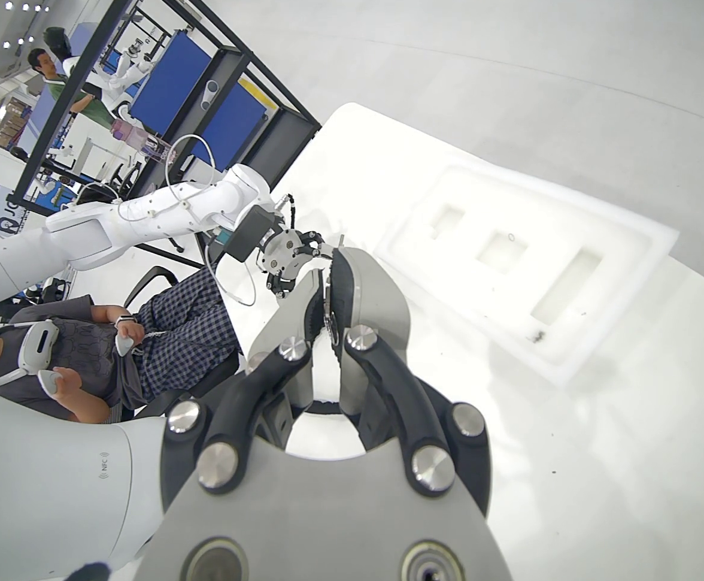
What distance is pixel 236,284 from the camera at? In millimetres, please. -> 727 mm
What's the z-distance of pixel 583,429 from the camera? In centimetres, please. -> 31.8 cm
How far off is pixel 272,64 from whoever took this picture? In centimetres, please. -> 229.3 cm
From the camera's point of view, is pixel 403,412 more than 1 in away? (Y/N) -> Y
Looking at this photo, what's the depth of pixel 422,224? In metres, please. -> 0.449 m
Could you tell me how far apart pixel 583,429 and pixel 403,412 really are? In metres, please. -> 0.369 m
